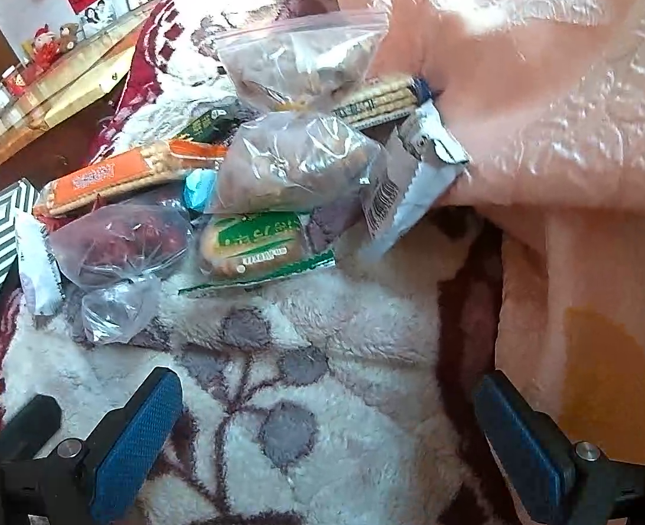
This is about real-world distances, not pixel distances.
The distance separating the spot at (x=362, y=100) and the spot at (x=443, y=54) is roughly 2.0 in.
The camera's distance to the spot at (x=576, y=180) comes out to 3.2 in.
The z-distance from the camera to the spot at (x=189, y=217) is 7.1 in.
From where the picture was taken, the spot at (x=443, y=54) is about 6.3 in away.
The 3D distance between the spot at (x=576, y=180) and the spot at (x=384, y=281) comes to 3.9 in.
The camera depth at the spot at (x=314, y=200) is 6.0 in.
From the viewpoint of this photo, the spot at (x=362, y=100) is 6.9 in away.
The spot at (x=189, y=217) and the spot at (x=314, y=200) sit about 2.8 in from each other.
